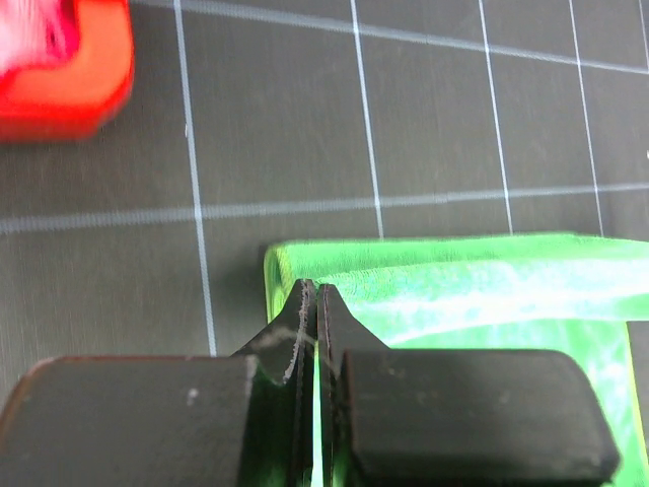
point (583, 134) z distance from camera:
12.9 inches
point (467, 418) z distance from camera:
1.2 inches
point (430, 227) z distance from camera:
10.0 inches
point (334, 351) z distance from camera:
3.3 inches
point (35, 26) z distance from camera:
4.6 inches
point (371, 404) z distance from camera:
1.2 inches
